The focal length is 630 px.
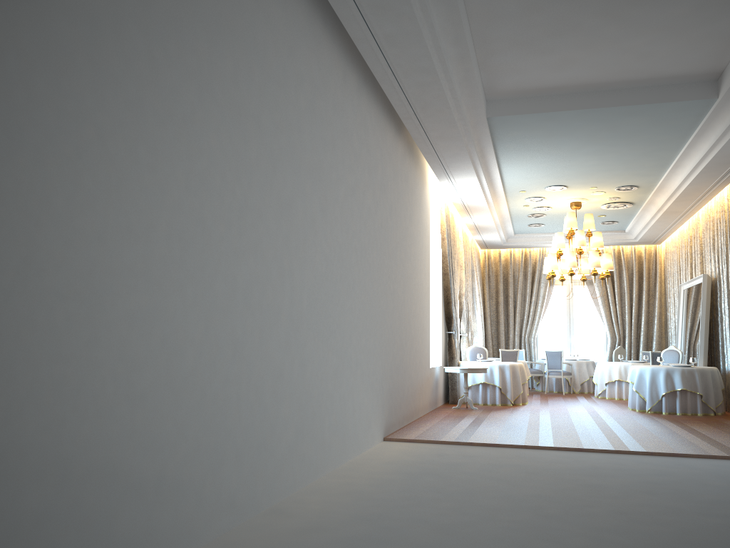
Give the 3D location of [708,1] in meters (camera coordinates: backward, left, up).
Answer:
(-6.25, -3.40, 2.69)

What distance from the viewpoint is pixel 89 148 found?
2.81 meters

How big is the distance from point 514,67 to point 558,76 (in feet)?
2.20

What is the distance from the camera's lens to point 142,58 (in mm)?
3198

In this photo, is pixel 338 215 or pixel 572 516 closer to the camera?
pixel 572 516

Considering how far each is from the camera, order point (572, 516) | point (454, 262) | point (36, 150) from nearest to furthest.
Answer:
point (36, 150), point (572, 516), point (454, 262)

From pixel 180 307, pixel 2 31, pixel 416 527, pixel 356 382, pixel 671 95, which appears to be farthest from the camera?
pixel 671 95

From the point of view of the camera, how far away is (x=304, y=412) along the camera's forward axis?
17.3ft

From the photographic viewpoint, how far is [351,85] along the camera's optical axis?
6785mm

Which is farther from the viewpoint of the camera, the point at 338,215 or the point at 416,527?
the point at 338,215

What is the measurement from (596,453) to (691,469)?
1098 millimetres

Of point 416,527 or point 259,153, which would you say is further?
point 259,153

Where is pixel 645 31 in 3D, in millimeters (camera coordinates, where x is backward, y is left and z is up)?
(-6862, -3045, 2627)

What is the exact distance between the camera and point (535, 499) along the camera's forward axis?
4918 millimetres

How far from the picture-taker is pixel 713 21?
21.8 feet

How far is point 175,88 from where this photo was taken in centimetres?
349

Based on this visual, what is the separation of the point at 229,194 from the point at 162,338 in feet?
3.79

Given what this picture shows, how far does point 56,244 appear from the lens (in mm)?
2610

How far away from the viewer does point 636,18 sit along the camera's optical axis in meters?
6.60

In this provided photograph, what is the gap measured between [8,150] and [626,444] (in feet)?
24.1

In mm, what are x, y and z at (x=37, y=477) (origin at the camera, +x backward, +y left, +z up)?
(-2488, 1289, -798)

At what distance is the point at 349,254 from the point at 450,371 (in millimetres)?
5770

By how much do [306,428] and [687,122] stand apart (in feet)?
23.2
